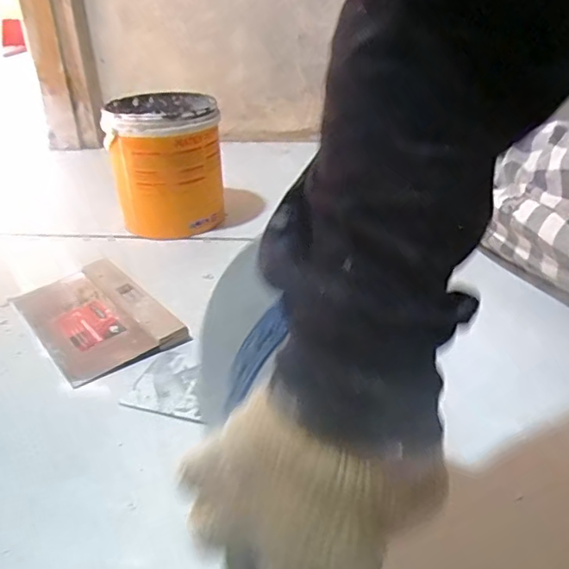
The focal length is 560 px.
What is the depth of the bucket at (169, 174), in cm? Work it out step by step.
Endpoints: (163, 91), (163, 239)
Physical size ≈ 21.2 cm
Size in pixels = 239 - 91 = 148 px
Depth = focal length * physical size / size in pixels = 560 * 21.2 / 148 = 80.2 cm
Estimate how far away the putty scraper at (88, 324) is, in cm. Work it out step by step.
Endpoints: (10, 300), (188, 337)
Physical size ≈ 19.3 cm
Size in pixels = sqrt((188 - 10)^2 + (337 - 300)^2) = 182 px
Depth = focal length * physical size / size in pixels = 560 * 19.3 / 182 = 59.4 cm
